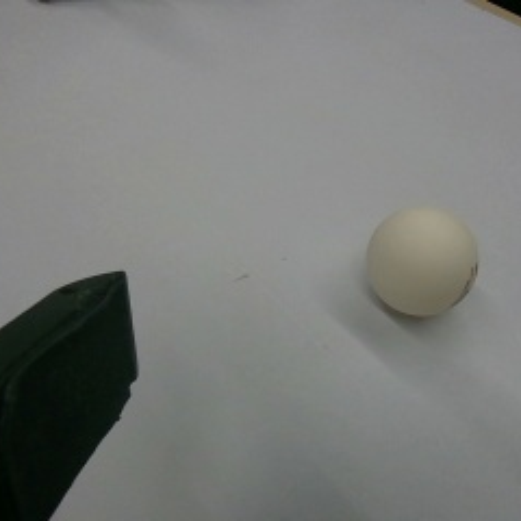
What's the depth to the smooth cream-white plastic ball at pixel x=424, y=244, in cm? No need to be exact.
15cm
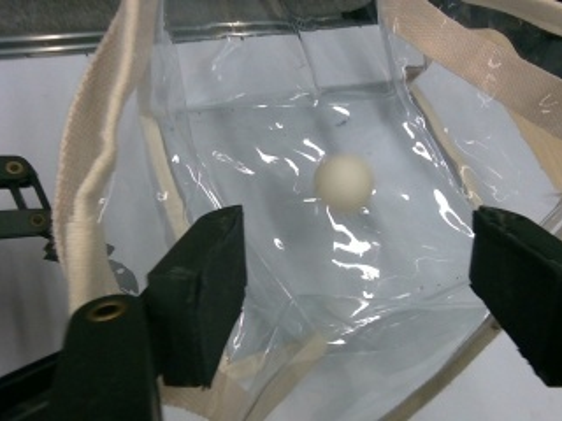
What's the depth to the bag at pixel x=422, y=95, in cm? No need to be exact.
37cm
